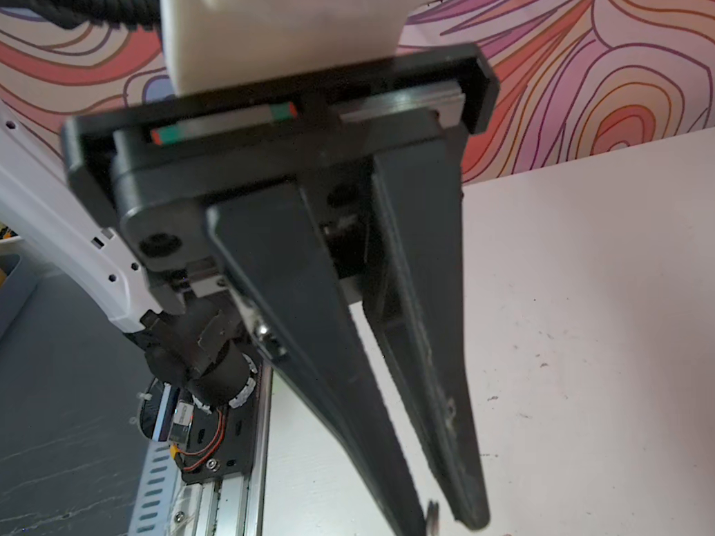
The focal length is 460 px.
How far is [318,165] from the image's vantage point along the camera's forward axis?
110 mm

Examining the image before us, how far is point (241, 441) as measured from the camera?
0.480 m

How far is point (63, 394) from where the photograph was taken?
59.6 centimetres

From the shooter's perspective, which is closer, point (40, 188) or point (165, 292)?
point (165, 292)

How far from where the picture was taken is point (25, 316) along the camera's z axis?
2.340 ft

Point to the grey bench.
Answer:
[34, 475]

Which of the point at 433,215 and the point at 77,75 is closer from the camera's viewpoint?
the point at 433,215

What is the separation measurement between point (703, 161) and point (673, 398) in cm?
36.4

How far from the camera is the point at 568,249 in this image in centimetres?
55.0

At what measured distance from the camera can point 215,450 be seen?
478mm

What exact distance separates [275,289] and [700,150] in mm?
724

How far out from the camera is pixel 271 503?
0.438 meters

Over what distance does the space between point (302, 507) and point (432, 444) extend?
368mm

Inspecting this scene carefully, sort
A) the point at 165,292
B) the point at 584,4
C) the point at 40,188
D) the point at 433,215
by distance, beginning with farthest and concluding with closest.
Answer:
the point at 584,4, the point at 40,188, the point at 165,292, the point at 433,215

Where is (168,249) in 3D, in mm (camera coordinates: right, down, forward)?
(-43, -3, 117)

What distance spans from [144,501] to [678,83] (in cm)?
84.1

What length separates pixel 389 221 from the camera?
4.32 inches

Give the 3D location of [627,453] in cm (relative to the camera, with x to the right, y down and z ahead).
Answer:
(24.3, 15.5, 37.4)
